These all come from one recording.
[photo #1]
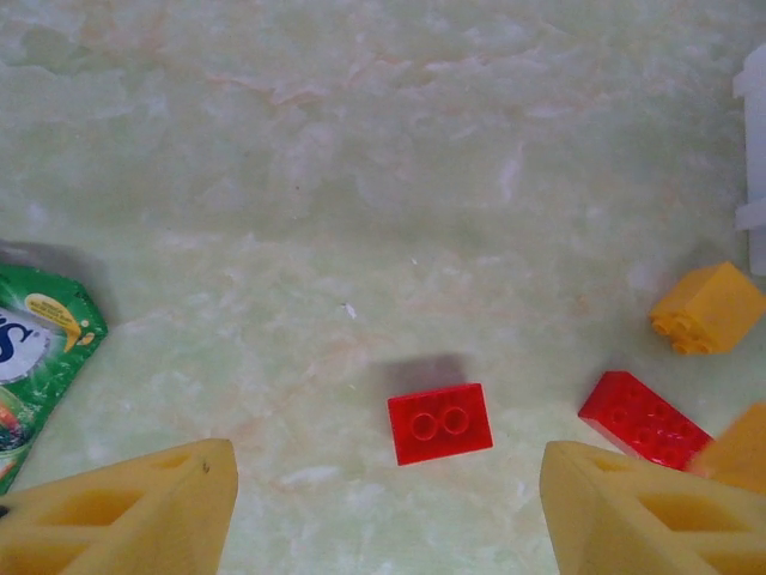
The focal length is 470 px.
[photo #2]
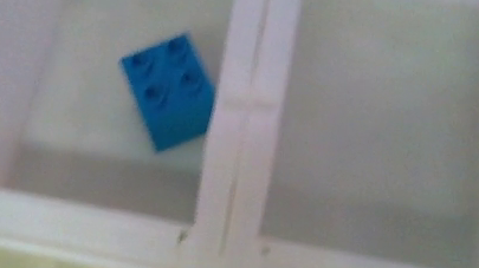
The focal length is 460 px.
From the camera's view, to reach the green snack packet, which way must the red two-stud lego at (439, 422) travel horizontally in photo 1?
left

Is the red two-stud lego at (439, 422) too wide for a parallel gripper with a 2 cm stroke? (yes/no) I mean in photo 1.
yes

